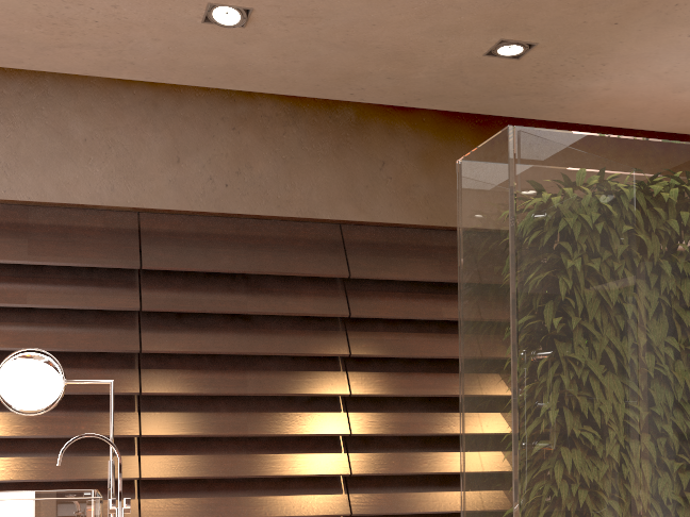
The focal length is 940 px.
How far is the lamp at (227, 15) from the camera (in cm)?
347.6
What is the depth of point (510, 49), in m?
3.772
